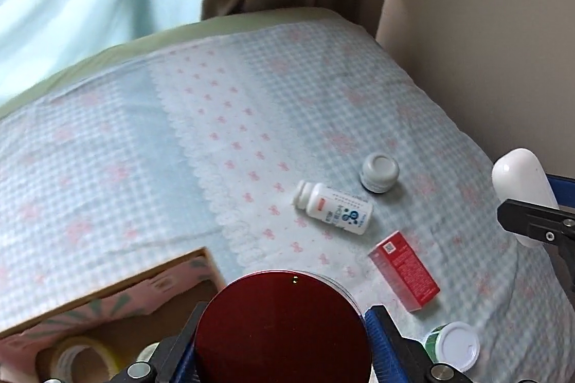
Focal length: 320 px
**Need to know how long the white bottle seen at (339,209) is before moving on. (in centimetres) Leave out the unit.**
10.6

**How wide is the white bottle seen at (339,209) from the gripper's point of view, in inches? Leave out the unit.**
1.8

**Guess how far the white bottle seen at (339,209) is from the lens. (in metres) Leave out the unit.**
0.416

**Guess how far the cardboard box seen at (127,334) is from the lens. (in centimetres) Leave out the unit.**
34.5

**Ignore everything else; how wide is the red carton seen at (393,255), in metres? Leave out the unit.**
0.053

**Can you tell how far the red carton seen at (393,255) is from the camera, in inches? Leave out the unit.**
15.9

